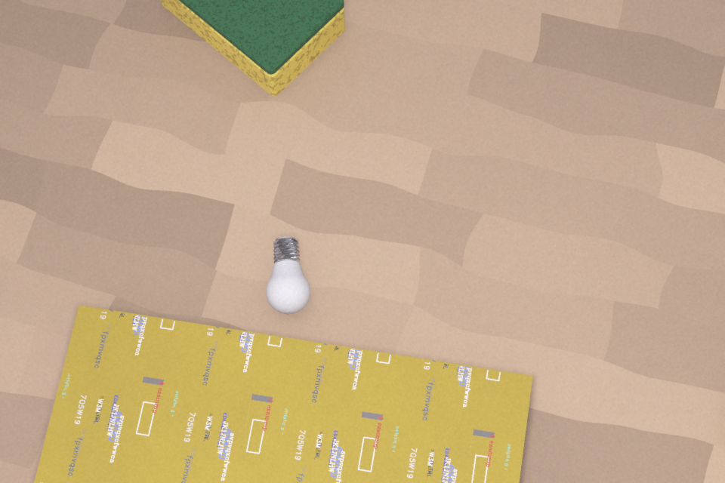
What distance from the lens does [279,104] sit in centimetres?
80.0

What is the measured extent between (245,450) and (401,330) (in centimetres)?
10.8

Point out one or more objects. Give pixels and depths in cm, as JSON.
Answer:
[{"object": "bulb", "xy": [287, 278], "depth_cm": 73.8}]

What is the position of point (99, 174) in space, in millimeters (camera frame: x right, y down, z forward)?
(-145, -37, 786)

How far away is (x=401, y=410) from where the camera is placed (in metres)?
0.707

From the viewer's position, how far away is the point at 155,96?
80.3cm

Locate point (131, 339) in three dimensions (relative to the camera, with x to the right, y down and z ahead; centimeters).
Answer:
(-11.7, 5.0, 72.3)

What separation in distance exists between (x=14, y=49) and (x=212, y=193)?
14.8 cm

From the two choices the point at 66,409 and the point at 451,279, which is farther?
the point at 451,279

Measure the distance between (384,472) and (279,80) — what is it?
0.229 meters

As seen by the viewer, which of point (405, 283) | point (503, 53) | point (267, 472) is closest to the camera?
point (267, 472)

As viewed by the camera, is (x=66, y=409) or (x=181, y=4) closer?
(x=66, y=409)

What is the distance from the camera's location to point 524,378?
71.3cm

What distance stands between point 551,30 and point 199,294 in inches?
9.93

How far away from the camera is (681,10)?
81.9 cm

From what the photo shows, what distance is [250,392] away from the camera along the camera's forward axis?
0.712m

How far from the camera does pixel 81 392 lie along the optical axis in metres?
0.713

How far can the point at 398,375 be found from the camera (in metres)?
0.714
